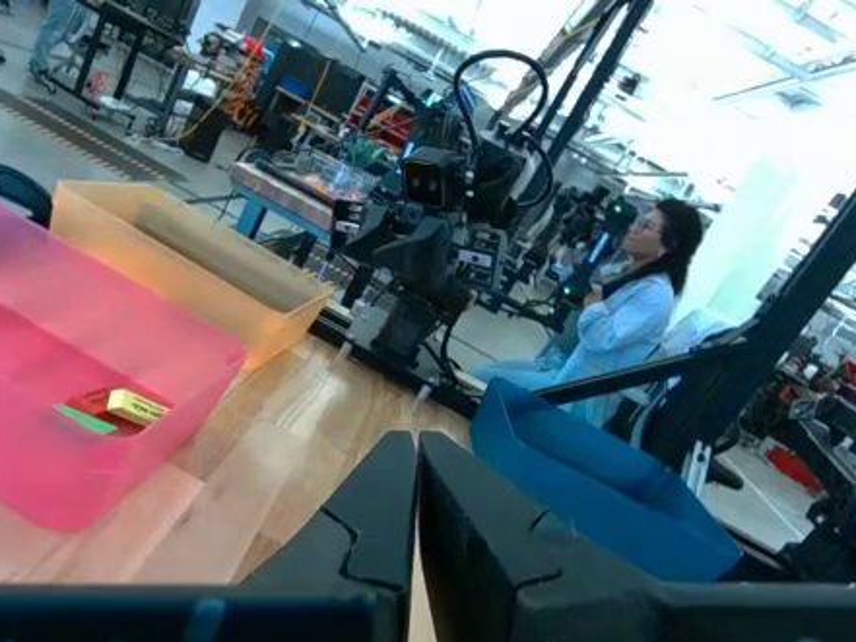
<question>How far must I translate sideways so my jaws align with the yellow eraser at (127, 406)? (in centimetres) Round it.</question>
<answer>left by 17 cm</answer>
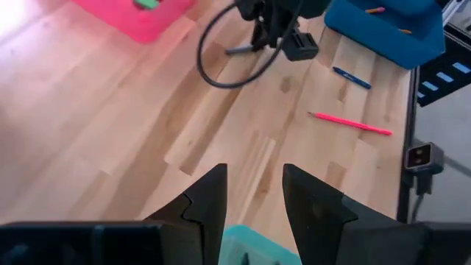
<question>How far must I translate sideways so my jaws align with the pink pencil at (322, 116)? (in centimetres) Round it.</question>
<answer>right by 14 cm</answer>
